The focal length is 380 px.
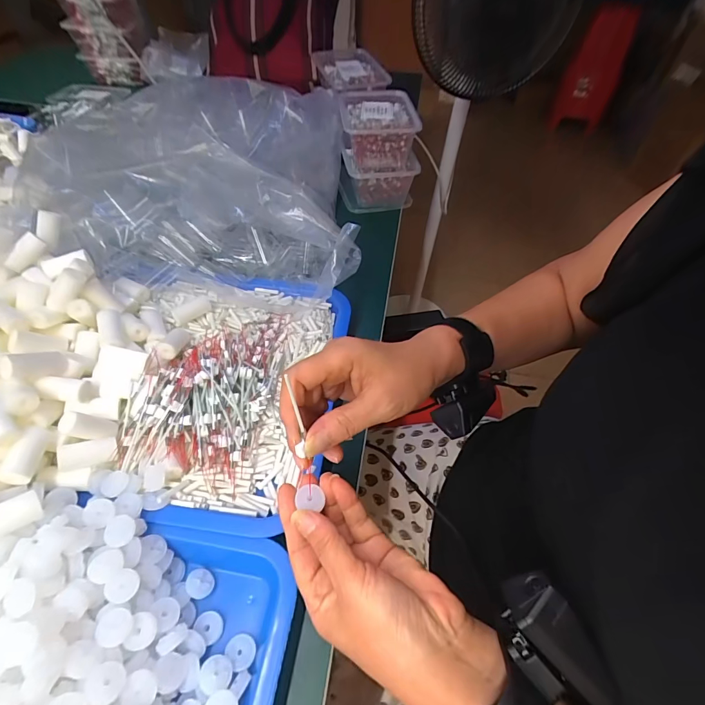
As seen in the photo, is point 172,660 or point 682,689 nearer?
point 682,689

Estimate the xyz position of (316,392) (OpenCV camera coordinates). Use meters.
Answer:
(-0.025, 0.028, 0.266)

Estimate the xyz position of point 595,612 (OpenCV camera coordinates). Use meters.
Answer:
(0.134, 0.143, 0.209)

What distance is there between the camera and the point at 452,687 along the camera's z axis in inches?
7.62

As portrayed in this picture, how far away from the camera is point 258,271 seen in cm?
49.5

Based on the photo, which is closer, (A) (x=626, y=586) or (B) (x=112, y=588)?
(A) (x=626, y=586)

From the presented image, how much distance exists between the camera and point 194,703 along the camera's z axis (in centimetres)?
24.8

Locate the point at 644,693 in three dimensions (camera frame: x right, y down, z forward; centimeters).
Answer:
(14.7, 17.2, 19.2)

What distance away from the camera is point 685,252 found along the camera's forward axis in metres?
0.239

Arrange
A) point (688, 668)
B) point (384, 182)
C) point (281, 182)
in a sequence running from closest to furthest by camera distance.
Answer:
1. point (688, 668)
2. point (281, 182)
3. point (384, 182)

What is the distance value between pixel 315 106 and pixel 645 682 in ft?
2.366

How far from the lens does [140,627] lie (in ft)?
0.835

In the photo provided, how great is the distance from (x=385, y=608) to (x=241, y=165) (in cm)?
44.7

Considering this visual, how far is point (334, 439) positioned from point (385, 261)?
0.469 metres

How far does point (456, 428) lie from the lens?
32.9 centimetres

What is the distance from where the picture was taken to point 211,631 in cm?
28.1

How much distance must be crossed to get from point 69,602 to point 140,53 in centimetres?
99.6

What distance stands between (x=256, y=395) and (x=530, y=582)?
26.4 centimetres

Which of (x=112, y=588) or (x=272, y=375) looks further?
(x=272, y=375)

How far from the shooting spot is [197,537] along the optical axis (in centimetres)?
30.0

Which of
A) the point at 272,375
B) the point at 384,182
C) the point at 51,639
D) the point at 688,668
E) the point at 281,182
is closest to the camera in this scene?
the point at 688,668

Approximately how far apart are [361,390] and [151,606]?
0.217 m

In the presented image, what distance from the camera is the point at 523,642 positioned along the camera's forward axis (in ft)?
0.690
